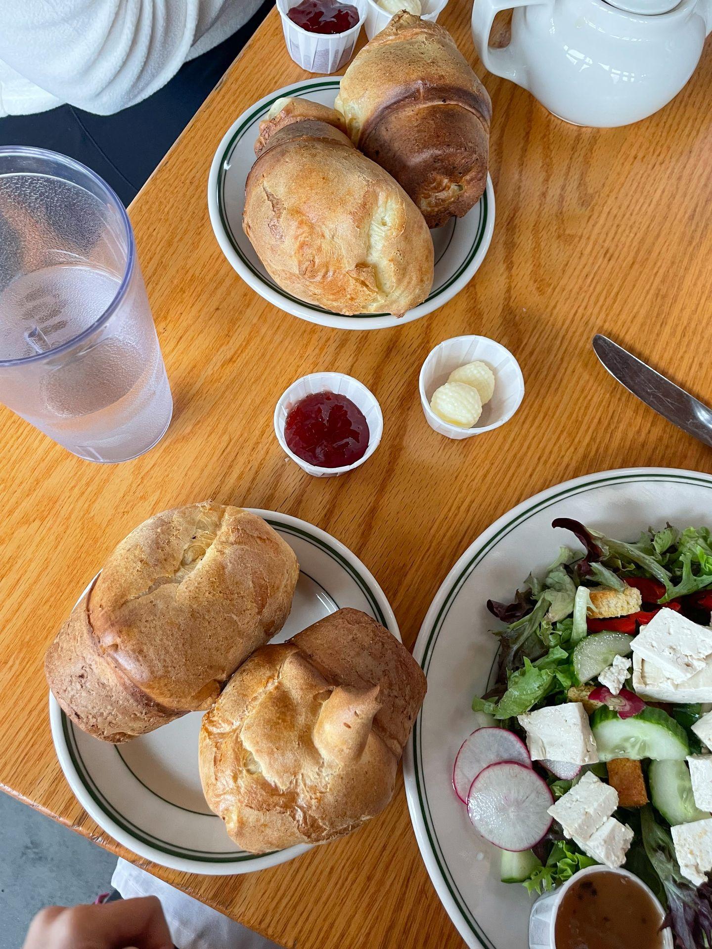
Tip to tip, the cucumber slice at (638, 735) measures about 43mm.
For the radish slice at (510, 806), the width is 40mm.
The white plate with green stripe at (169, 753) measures 156mm across.
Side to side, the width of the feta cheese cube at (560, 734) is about 36mm.
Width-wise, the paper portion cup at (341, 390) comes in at 52mm.
